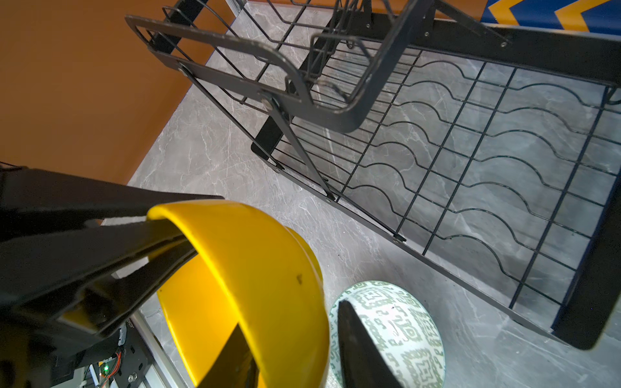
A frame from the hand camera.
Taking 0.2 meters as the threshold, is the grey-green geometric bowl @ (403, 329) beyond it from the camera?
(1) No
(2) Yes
2
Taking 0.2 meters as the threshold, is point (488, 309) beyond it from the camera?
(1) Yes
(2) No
1
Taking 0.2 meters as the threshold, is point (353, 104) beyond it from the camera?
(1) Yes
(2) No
2
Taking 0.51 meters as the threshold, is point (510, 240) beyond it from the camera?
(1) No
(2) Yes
1
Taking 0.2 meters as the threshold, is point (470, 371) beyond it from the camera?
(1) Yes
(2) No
1
